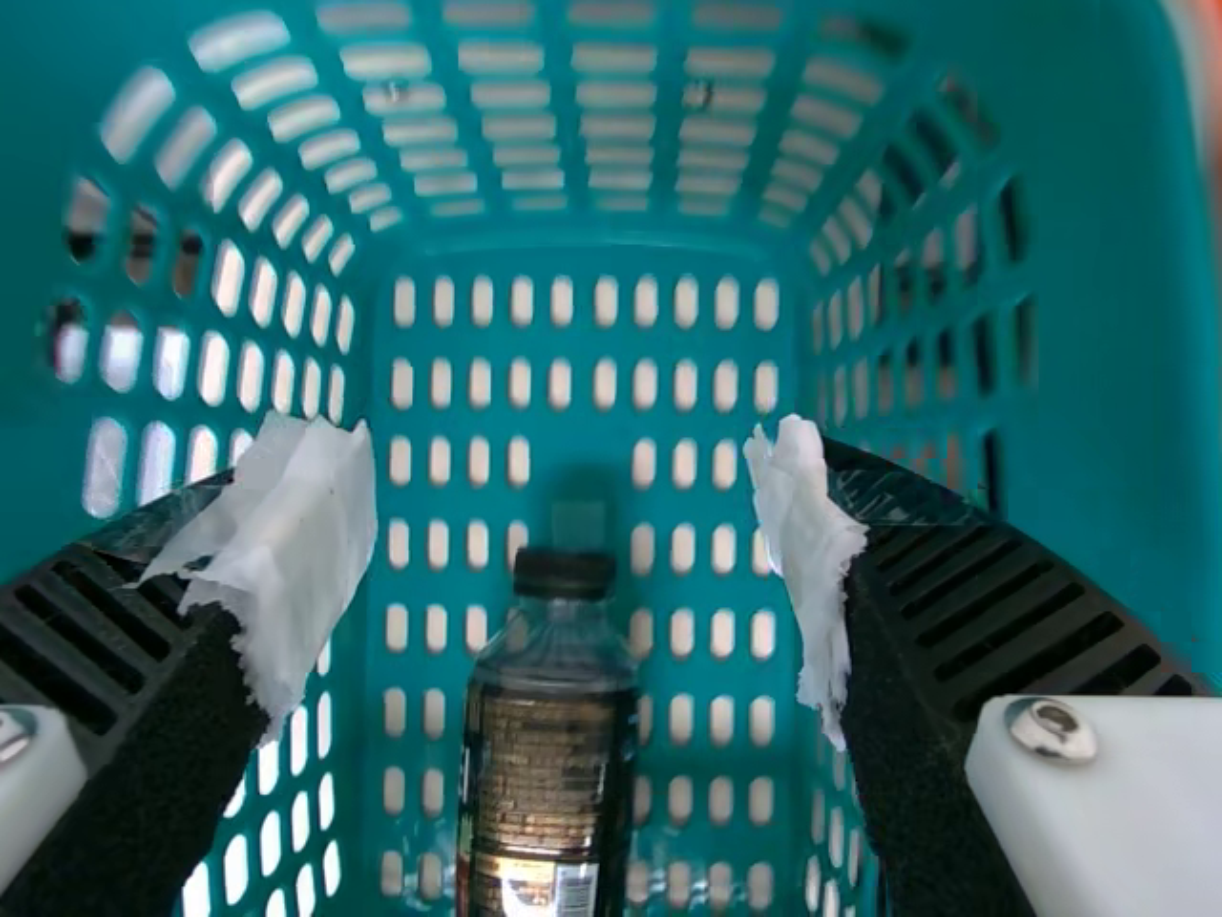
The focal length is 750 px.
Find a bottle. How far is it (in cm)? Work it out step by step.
Location: (550, 765)
Opposite edges: (464, 728), (634, 740)
Apparent span = √((634 - 464)² + (740 - 728)²) = 170 px
Physical span ≈ 6.2 cm
Depth = focal length × physical span / apparent span = 750 × 6.2 / 170 = 27.4 cm
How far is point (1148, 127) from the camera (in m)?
0.142
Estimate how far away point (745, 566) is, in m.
0.329
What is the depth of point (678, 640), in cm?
33.0
